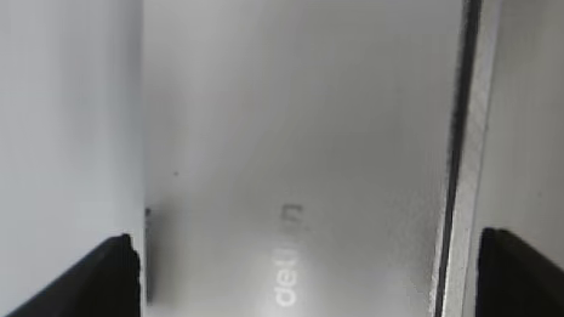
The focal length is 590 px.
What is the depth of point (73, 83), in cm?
15.1
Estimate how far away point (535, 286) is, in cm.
9.5
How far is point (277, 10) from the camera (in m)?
0.117
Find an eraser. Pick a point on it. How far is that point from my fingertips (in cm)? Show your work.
Where the fingertips would meet: pixel (305, 272), depth: about 12.1 cm
Eraser: pixel (298, 122), depth: about 11.9 cm
Forward = object depth - fingertip depth = 11.9 - 12.1 = -0.2 cm
Right of the fingertips: about -0.1 cm
Down from the fingertips: about -3.1 cm
Total distance = sqrt(forward^2 + right^2 + down^2) = sqrt((-0.2)^2 + (-0.1)^2 + (-3.1)^2) = 3.1 cm
